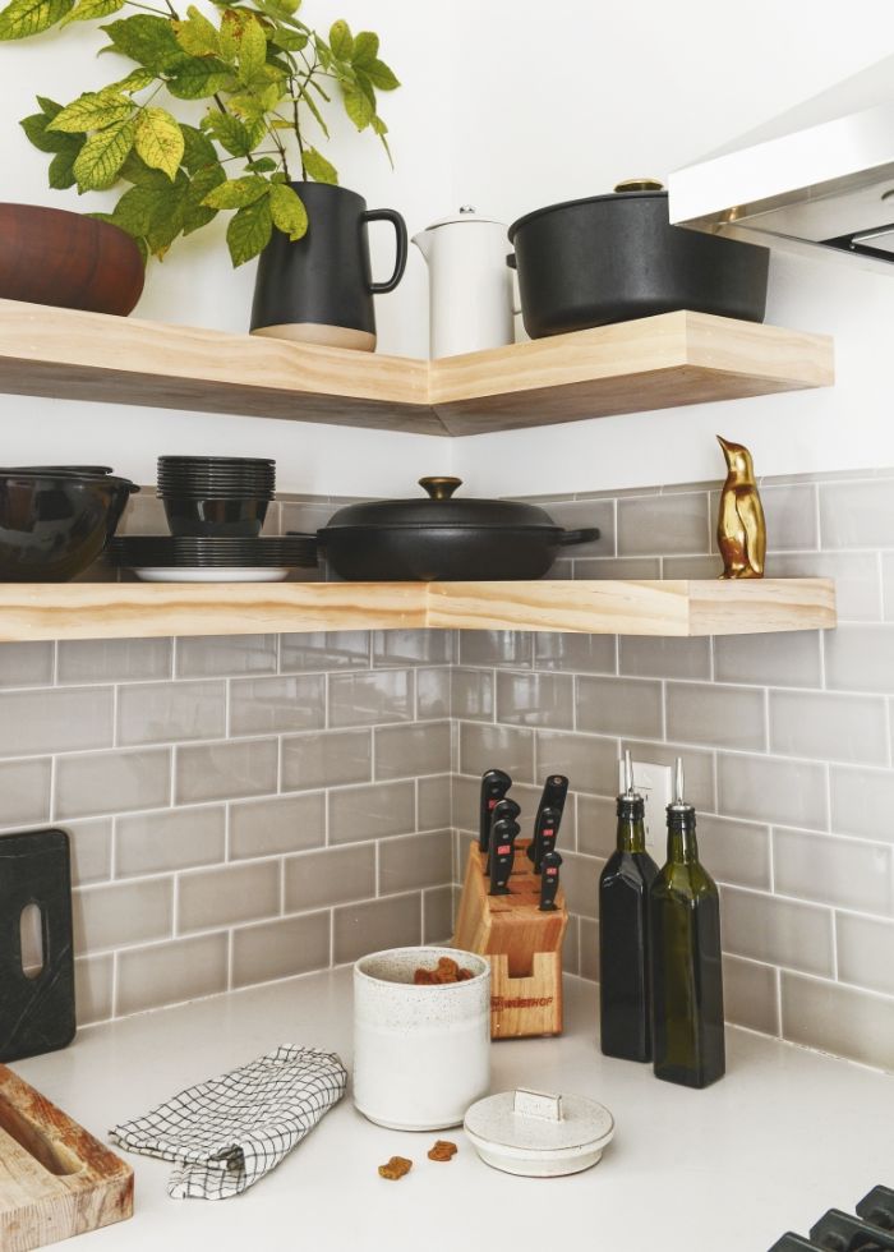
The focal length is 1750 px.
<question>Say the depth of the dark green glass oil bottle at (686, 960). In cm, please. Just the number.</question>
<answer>184.0</answer>
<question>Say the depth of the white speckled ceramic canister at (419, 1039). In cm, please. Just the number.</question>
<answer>174.5</answer>
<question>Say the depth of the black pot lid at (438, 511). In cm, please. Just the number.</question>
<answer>200.8</answer>
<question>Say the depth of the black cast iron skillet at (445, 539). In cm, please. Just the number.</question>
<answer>200.4</answer>
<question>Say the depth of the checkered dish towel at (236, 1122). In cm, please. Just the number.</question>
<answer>174.5</answer>
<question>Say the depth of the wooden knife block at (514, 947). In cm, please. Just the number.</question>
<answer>197.2</answer>
